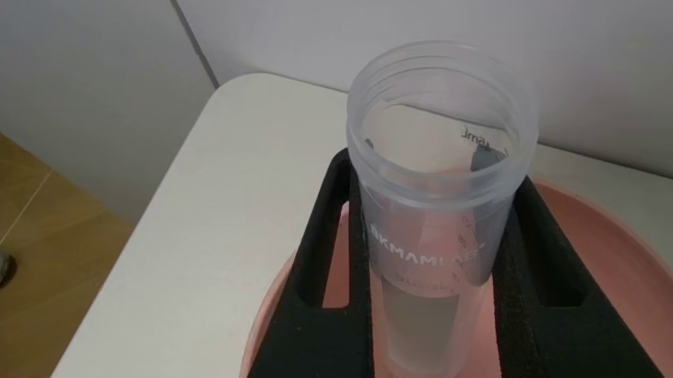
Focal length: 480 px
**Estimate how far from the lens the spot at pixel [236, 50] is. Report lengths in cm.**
27.4 cm from the camera.

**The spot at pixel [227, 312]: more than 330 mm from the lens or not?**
no

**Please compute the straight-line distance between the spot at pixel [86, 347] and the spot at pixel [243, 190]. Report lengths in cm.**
Close to 10.1 cm.

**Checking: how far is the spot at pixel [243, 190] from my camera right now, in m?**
It's 0.258 m away.

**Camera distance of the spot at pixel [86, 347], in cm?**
Looks like 23.4 cm.

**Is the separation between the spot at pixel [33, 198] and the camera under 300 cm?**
yes

